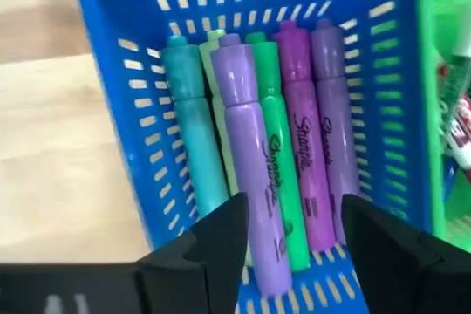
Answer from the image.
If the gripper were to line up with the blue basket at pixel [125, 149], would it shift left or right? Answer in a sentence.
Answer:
To bring the tool in line with the blue basket at pixel [125, 149], nudge it left.
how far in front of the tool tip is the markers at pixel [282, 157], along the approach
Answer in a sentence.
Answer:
Along where the gripper points, the separation between its tips and the markers at pixel [282, 157] is 35 mm.
